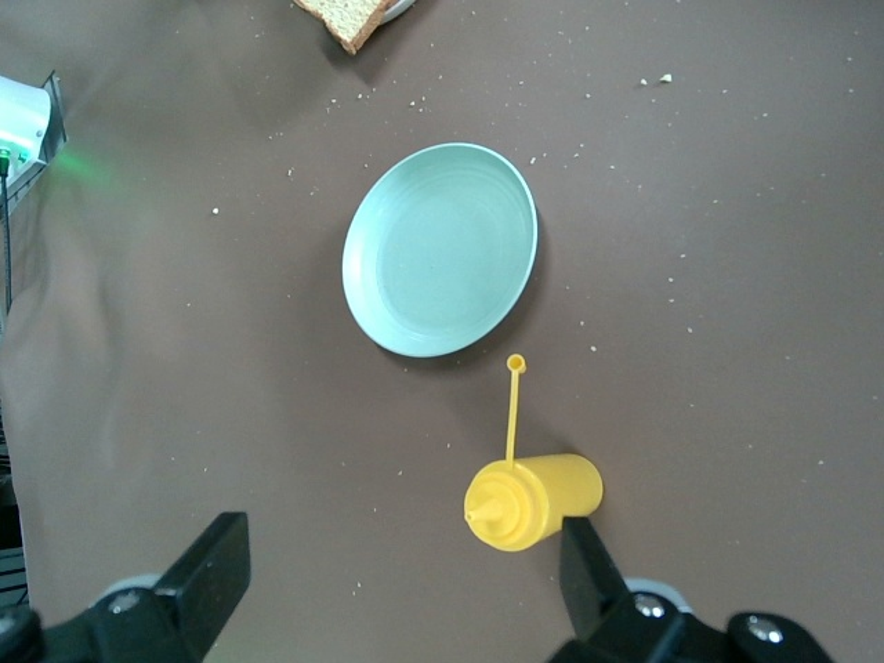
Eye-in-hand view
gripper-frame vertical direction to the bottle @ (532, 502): down
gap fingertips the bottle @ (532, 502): 12.7 cm
